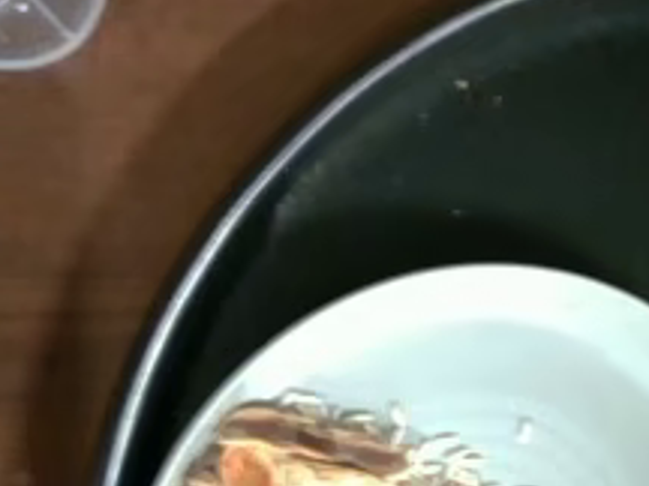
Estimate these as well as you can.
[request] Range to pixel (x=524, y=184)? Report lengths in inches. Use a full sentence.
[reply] From the lens, pixel (x=524, y=184) is about 10.6 in away.
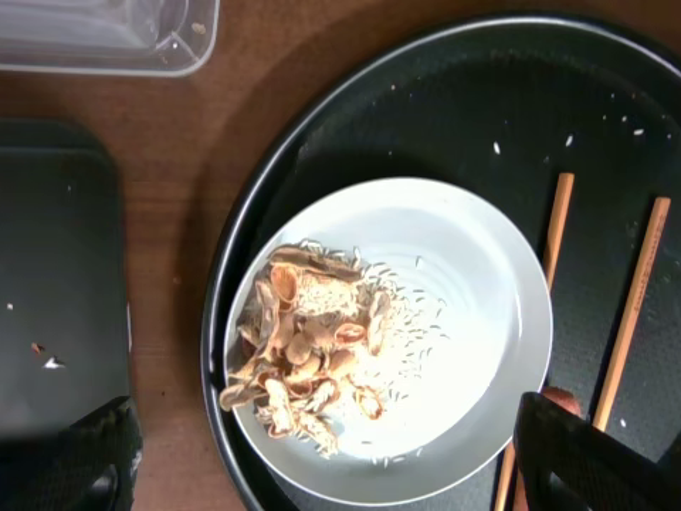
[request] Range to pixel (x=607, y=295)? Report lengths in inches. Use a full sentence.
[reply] From the lens, pixel (x=607, y=295) is about 11.7 in away.
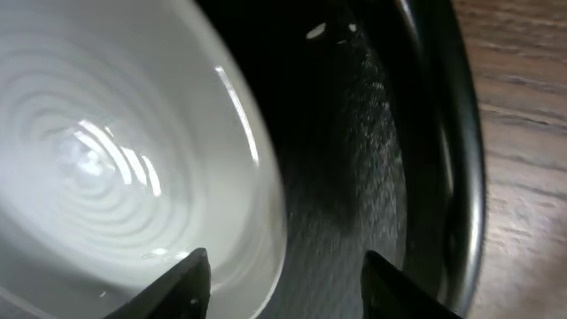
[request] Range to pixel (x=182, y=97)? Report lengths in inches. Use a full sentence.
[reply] From the lens, pixel (x=182, y=97) is about 3.8 in away.
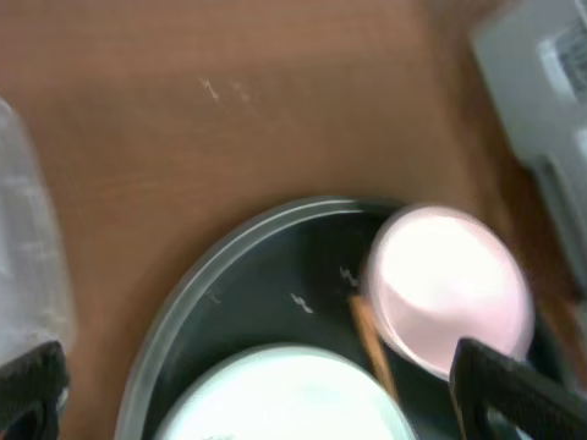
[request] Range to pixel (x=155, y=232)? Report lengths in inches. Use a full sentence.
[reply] From the lens, pixel (x=155, y=232) is about 11.2 in away.
